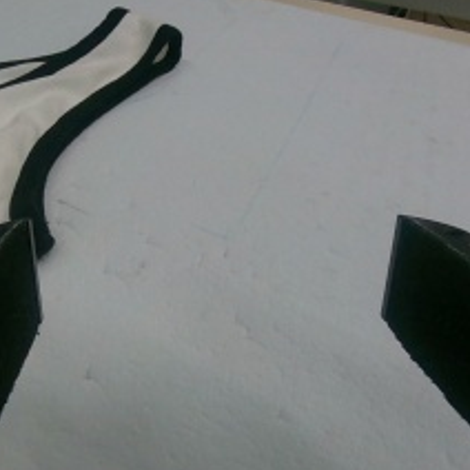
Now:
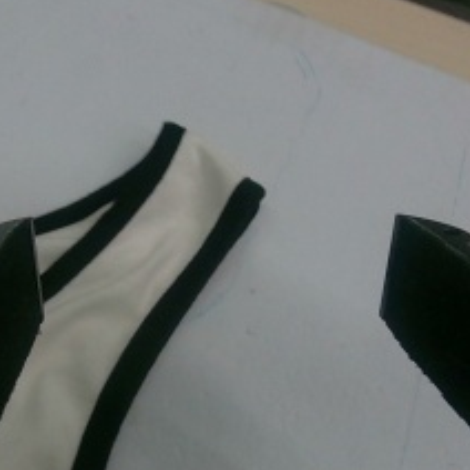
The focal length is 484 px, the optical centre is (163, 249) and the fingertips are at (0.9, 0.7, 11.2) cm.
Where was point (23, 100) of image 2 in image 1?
[18, 9]
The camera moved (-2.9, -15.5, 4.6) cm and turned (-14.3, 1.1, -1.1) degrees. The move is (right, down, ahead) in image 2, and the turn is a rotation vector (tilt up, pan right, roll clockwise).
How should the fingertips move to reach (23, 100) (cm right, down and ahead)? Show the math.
In image 1: (18, 9)
Lens distortion: small
With the camera's turn undone = (18, 9) rotated by (14.3, -1.1, 1.1) degrees = (-13, -173)
Disparity in y = -173 - 100 = -273 px
Pixels from centre = -173 - 249 = -422 px
Depth = (focal length * move down - pixels from centre * move ahead) / disparity = (484 * (-15.5) - (-422) * 4.6) / (-273) = (-7502 - (-1941.2)) / (-273) = -5560.8 / (-273) = 20.4 cm
Right of the camera = (x - centre x) * depth / focal length = (23 - 163) * 20.4 / 484 = -5.9 cm
Down from the camera = (y - centre y) * depth / focal length = (100 - 249) * 20.4 / 484 = -6.3 cm
From the fingertips = (right, down, depth) - fingertips = (-5.9, -6.3, 20.4) - (0.9, 0.7, 11.2) = (-6.8, -7.0, 9.2) cm
Between the fingers? no
